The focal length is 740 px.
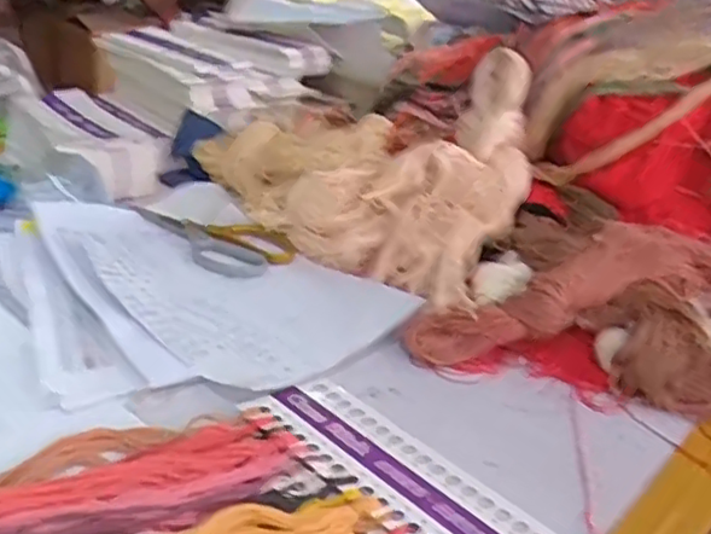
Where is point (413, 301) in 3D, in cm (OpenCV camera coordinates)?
(5.2, 3.1, 66.2)

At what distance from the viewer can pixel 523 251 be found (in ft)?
2.197

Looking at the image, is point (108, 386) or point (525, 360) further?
point (525, 360)

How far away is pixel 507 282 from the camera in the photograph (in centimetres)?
65.0

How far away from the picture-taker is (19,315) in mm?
628

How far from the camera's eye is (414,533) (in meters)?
0.437

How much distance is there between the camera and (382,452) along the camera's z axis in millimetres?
503

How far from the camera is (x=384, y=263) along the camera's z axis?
715 millimetres

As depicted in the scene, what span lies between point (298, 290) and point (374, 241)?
0.095 metres

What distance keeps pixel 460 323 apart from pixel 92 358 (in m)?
0.299

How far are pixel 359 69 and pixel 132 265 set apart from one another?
0.493 m

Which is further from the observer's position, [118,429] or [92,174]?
[92,174]

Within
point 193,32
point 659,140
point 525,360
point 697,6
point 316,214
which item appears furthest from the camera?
point 193,32

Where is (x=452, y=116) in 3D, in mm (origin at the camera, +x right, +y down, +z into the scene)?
(114, -177, 865)

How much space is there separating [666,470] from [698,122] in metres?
0.361

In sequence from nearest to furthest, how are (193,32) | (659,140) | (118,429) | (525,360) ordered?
(118,429), (525,360), (659,140), (193,32)

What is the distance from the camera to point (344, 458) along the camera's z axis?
49.2 cm

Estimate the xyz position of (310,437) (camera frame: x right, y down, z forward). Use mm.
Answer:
(-31, 118, 509)

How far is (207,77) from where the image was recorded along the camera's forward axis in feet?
3.048

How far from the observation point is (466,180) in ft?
2.446

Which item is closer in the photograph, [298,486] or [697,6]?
[298,486]

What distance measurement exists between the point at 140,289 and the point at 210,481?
278 millimetres

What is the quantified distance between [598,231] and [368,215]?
8.96 inches
